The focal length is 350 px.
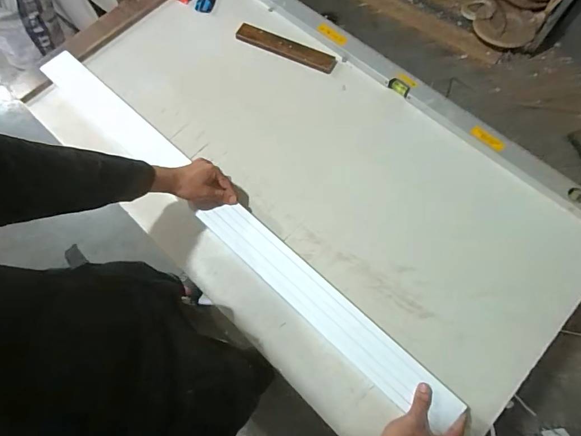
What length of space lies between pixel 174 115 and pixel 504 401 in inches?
34.86

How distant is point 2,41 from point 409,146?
1.92 m

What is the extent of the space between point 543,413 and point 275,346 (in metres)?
1.21

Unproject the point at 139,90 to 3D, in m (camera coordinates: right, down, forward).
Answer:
(-0.372, -0.311, 0.884)

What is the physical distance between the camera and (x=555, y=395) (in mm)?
1300

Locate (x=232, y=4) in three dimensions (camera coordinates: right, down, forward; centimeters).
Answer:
(-15.6, -56.6, 96.5)

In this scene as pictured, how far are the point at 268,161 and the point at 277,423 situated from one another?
1.03 meters

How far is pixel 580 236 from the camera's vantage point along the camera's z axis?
69.7cm

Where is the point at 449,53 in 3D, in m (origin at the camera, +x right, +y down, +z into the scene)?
(0.823, -0.851, 1.882)

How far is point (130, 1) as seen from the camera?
3.211 feet

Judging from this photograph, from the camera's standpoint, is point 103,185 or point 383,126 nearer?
point 103,185

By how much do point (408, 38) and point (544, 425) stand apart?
6.010 feet

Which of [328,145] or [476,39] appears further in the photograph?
[476,39]

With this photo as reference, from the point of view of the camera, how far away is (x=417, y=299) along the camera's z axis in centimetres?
67.4

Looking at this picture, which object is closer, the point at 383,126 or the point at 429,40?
the point at 383,126

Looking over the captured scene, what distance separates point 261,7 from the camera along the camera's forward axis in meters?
0.95

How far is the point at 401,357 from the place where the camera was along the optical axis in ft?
1.96

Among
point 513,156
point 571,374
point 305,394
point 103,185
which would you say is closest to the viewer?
point 103,185

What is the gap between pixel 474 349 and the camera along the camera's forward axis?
0.65 m

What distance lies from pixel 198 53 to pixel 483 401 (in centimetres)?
100.3

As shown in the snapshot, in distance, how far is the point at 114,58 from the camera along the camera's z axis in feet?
3.08

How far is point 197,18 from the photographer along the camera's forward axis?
0.96 metres

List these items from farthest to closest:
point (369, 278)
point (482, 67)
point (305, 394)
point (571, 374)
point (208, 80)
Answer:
point (482, 67) → point (571, 374) → point (208, 80) → point (369, 278) → point (305, 394)
